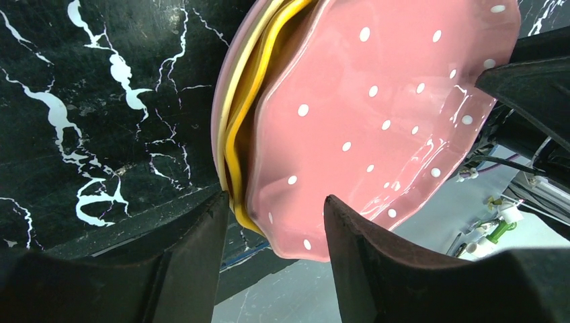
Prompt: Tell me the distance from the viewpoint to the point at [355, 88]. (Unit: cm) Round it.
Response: 15 centimeters

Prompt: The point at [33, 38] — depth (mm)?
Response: 113 millimeters

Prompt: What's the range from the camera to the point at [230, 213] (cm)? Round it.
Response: 23 centimeters

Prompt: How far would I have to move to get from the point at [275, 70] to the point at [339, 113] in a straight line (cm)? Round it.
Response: 5 centimeters

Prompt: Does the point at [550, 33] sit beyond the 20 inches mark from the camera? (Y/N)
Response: N

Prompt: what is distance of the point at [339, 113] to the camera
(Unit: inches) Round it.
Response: 6 inches

